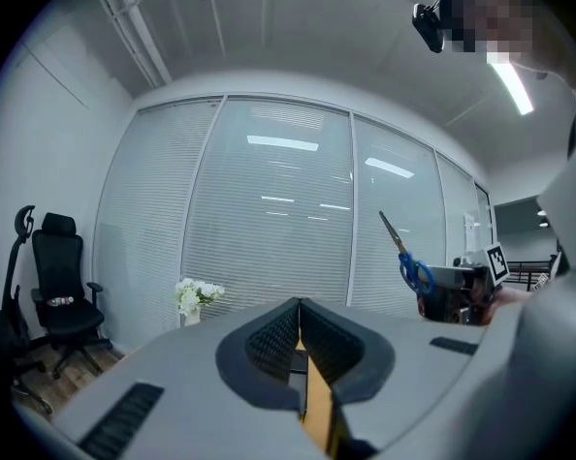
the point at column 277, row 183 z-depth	91 centimetres
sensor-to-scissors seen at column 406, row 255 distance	19 centimetres
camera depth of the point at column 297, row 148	95 centimetres
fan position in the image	not in frame
